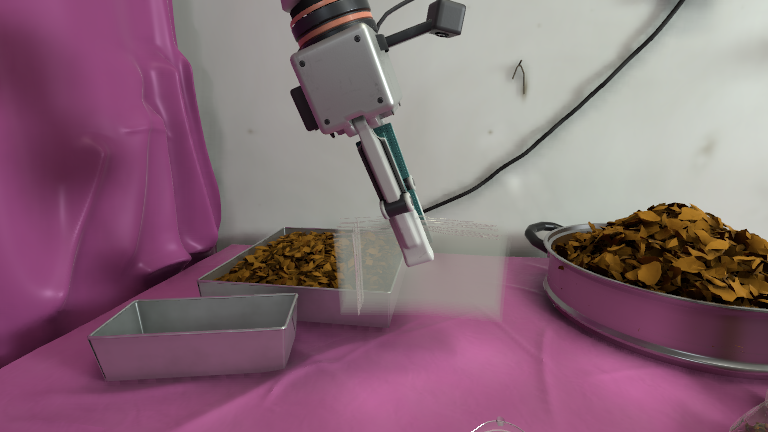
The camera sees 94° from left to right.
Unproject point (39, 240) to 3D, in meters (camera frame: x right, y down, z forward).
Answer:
(-0.437, 0.031, 0.456)

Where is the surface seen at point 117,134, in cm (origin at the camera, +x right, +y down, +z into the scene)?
(-40.2, -12.3, 54.3)

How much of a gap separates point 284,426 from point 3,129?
46.3 cm

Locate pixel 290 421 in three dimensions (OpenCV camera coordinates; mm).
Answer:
(-81, 178, 312)

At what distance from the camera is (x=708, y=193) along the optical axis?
64.1cm

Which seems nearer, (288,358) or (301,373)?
(301,373)

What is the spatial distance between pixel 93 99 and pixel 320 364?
49.6cm

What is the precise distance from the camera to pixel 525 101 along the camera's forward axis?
0.656 m

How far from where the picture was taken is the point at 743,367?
0.350m

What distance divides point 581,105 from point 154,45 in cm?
76.1

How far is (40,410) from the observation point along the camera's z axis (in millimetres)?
329

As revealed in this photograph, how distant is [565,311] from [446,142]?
37.0cm

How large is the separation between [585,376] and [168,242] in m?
0.660

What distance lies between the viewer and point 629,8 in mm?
596

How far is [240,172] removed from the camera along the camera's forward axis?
784 mm

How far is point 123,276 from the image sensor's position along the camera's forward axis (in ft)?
1.887

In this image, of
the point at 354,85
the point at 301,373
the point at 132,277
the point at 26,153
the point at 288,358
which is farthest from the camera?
the point at 132,277

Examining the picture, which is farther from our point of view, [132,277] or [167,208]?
[167,208]

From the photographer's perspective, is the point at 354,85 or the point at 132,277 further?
the point at 132,277

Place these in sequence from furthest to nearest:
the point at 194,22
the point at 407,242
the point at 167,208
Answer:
1. the point at 194,22
2. the point at 167,208
3. the point at 407,242

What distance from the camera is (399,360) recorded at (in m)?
0.393

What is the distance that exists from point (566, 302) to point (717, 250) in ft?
0.542

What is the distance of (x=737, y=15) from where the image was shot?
575 mm
